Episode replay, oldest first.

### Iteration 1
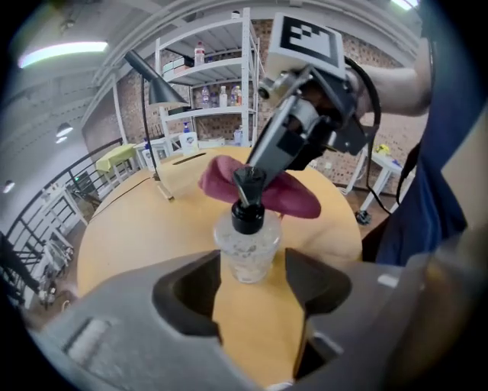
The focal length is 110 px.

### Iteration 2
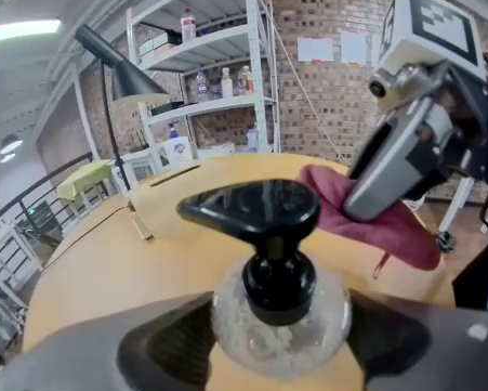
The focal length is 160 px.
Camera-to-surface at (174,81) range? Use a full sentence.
The surface at (174,81) lies at roughly 150.8 centimetres from the camera.
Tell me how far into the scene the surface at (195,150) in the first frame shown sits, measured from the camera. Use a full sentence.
Relative to the camera, the surface at (195,150) in the first frame shown sits at a depth of 54.7 centimetres.
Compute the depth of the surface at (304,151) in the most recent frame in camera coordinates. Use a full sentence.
The distance from the camera to the surface at (304,151) in the most recent frame is 145.2 centimetres.
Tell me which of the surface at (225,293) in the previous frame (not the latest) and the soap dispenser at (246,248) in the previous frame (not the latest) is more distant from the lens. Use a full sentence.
Comparing how far the surface at (225,293) in the previous frame (not the latest) and the soap dispenser at (246,248) in the previous frame (not the latest) are from the camera, the farther is the surface at (225,293) in the previous frame (not the latest).
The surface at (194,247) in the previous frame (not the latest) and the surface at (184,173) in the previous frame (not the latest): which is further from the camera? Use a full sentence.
Out of the surface at (194,247) in the previous frame (not the latest) and the surface at (184,173) in the previous frame (not the latest), the one further from the camera is the surface at (184,173) in the previous frame (not the latest).
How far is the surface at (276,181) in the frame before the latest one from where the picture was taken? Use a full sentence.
The surface at (276,181) in the frame before the latest one appears at a camera distance of 13.4 centimetres.
